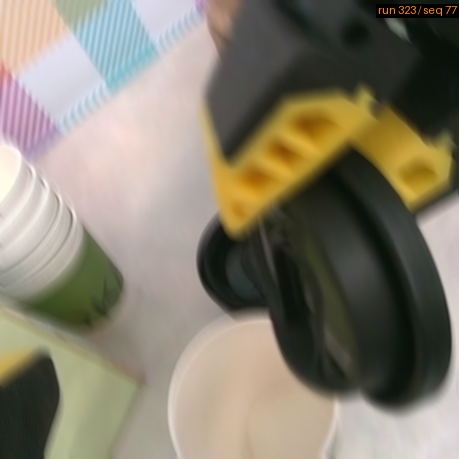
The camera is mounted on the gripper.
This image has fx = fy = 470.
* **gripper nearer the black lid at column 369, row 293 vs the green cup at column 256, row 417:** the black lid
